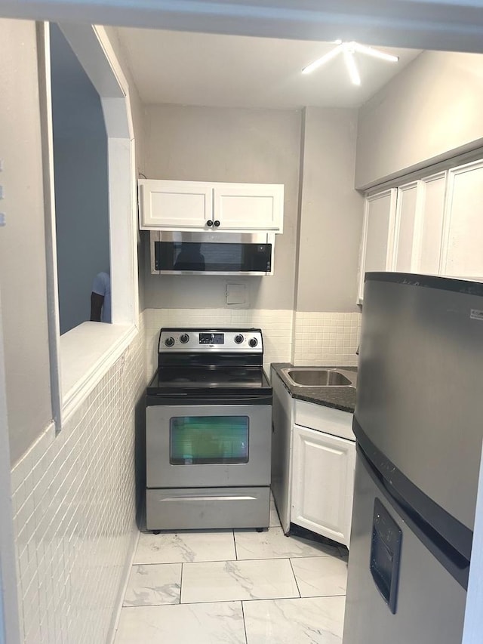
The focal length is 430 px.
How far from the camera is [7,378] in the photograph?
2.54ft

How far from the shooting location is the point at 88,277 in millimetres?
3395

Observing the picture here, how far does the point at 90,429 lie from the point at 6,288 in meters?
0.75

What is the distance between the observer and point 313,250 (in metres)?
2.82

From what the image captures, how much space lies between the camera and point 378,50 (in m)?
1.88

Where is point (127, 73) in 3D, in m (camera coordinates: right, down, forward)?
(-0.57, -1.25, 2.17)

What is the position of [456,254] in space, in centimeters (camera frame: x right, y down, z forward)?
(87, -27, 174)

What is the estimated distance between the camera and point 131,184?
7.26ft

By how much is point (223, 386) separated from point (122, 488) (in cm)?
75

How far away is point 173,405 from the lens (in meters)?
2.40

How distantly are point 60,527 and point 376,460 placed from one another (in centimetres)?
83

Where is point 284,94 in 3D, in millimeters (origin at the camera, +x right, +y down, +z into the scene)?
(255, -1337, 2541)

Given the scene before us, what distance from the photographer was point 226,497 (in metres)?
2.47

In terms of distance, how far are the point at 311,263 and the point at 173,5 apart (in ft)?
7.92

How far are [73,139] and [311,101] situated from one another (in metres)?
1.77

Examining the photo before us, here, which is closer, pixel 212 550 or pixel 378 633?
pixel 378 633

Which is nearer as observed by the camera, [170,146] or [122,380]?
[122,380]

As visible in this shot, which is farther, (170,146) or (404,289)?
(170,146)

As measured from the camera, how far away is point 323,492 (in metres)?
2.29

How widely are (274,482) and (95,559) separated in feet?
5.31

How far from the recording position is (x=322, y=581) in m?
2.14

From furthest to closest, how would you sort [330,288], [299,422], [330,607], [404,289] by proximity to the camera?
1. [330,288]
2. [299,422]
3. [330,607]
4. [404,289]

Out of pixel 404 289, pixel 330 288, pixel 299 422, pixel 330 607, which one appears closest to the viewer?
pixel 404 289
